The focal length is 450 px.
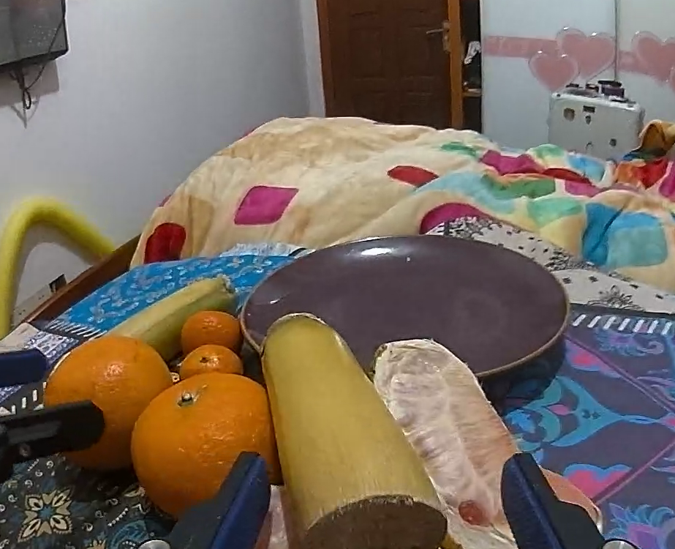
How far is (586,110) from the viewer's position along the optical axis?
1.427m

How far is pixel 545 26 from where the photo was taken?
1.640m

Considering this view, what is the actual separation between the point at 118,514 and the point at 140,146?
5.379ft

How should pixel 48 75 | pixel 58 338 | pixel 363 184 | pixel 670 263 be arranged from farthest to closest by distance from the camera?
1. pixel 48 75
2. pixel 363 184
3. pixel 670 263
4. pixel 58 338

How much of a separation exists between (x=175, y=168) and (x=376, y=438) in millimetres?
1833

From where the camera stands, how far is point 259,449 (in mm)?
141

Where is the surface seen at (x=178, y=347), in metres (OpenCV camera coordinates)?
(-0.098, 0.041, 0.262)

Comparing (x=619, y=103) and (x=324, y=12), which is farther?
(x=324, y=12)

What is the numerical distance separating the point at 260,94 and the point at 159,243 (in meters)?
1.779

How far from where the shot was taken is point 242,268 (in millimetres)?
383

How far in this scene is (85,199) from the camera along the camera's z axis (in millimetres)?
1320

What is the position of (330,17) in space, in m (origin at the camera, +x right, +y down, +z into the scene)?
(-0.079, -1.624, 2.515)

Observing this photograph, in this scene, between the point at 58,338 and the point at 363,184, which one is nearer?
the point at 58,338

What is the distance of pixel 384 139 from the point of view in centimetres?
95.0

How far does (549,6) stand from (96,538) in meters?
2.198

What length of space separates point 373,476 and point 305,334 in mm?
77

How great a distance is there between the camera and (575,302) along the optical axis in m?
0.271

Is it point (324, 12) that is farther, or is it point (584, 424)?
point (324, 12)

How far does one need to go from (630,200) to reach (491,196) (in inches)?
8.34

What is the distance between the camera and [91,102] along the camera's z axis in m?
1.291

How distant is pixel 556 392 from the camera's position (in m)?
0.196

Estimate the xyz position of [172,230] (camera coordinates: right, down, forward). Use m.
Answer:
(-0.284, -0.082, 0.749)

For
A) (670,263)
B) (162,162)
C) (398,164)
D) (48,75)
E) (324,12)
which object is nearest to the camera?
(670,263)
